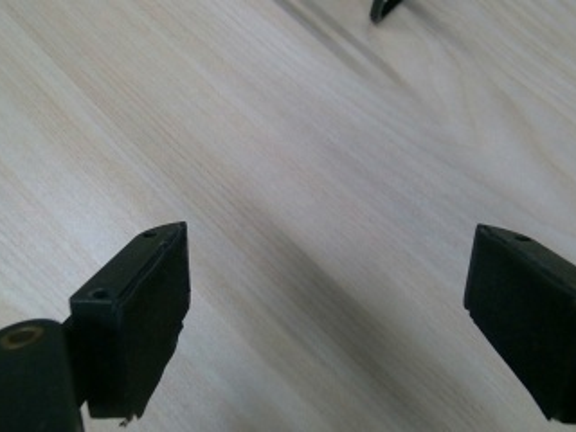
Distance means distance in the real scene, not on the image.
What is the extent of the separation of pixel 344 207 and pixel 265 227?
0.03m

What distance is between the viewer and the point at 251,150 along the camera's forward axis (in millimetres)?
148

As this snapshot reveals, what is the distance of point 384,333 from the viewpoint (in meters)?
0.14

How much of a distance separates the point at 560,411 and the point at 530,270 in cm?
2.4

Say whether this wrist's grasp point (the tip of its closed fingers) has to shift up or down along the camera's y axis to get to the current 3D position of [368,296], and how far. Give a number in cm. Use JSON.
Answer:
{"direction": "down", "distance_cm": 2.0}

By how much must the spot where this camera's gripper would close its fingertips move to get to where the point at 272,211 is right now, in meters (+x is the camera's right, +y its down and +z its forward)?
(-0.015, -0.010, 0.031)

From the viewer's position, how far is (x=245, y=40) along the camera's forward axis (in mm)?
156

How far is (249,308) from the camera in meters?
0.14

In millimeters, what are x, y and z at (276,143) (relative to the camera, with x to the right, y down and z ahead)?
(-4, -27, 148)

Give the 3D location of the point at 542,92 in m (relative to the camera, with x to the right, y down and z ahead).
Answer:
(0.097, -0.047, 0.147)

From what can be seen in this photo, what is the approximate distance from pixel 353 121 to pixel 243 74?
0.05m

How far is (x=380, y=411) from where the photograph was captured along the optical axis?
13.0 centimetres

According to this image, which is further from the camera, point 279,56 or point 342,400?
point 279,56

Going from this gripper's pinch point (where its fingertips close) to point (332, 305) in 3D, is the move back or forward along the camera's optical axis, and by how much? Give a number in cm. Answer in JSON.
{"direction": "forward", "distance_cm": 2.5}

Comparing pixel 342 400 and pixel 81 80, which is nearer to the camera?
pixel 342 400

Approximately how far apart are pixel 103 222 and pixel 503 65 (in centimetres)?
16.3

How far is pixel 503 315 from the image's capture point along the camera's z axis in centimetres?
8.2

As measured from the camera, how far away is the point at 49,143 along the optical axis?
15.1 cm

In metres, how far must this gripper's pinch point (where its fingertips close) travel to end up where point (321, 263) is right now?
0.03

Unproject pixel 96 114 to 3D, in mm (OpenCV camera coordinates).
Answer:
(-75, -40, 153)

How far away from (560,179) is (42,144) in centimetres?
19.6

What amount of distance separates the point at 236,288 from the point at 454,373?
0.08 metres

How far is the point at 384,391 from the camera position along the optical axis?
13.1 centimetres

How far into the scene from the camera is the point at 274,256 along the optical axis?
0.14m
